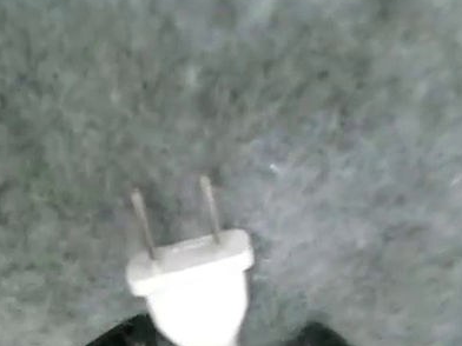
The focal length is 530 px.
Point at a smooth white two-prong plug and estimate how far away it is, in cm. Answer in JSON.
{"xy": [191, 285], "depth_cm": 11.1}
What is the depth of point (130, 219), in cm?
11.1
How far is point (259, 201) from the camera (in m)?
0.111
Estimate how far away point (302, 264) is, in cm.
11.6
